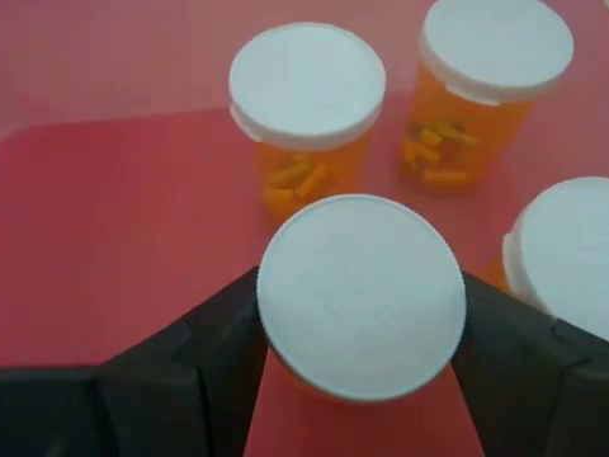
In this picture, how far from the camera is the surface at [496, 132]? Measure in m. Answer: 0.144
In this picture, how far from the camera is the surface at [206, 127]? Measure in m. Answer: 0.196
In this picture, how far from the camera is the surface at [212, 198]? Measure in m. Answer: 0.180
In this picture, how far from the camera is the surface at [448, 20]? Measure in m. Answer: 0.134
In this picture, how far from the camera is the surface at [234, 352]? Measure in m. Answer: 0.075
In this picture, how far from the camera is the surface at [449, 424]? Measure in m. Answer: 0.138
